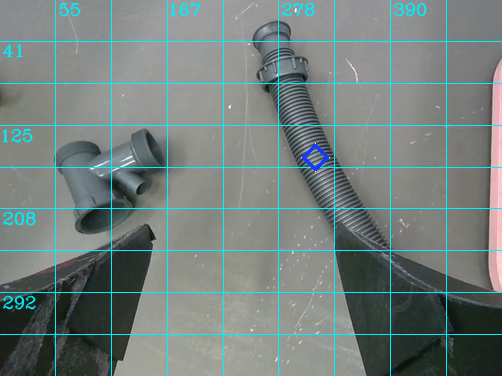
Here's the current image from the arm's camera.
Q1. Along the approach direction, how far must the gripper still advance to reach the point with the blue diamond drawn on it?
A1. About 0.184 m

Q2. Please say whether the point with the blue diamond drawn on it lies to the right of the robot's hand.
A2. Yes

